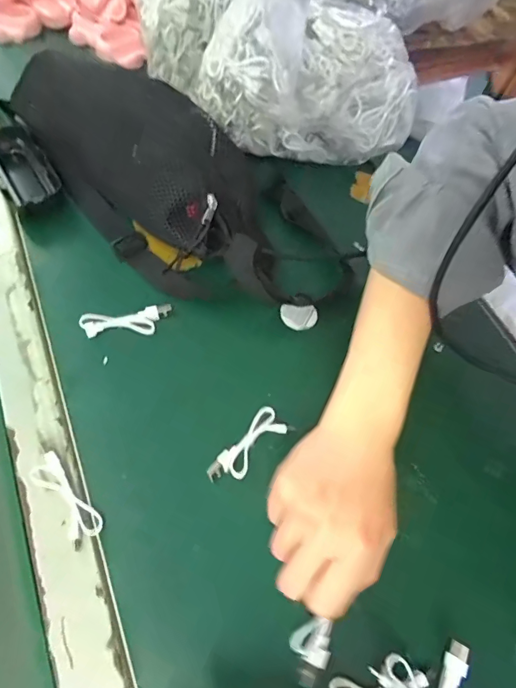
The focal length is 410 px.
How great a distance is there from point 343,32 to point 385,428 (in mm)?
419

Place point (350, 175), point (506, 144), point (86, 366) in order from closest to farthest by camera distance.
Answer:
point (506, 144) → point (86, 366) → point (350, 175)

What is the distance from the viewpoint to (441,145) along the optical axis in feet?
0.95

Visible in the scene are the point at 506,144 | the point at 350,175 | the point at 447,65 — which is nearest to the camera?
the point at 506,144

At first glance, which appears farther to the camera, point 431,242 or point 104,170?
point 104,170

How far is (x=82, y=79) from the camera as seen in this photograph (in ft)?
1.27

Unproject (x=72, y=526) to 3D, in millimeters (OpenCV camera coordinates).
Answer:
(-126, 125, 273)

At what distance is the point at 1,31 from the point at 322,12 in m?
0.39

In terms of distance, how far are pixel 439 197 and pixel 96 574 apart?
1.128ft

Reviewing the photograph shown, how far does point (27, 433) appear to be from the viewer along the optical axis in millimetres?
305

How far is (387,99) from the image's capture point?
1.420ft

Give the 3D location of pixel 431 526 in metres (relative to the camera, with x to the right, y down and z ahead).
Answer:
(0.134, 0.141, 0.309)

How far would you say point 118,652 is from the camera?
250 mm

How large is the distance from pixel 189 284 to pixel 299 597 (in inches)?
10.08

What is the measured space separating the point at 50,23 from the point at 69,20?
0.97 inches

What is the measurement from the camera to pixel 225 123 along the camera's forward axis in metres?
0.43

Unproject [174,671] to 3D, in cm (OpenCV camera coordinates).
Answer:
(-5.2, 20.6, 24.8)

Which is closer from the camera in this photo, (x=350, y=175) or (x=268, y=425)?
(x=268, y=425)

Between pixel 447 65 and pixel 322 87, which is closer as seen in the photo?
pixel 322 87

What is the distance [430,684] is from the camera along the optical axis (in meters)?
0.25

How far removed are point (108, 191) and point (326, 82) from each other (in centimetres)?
24.8

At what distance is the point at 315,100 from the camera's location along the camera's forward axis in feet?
1.39

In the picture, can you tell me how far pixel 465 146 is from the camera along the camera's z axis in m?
0.28
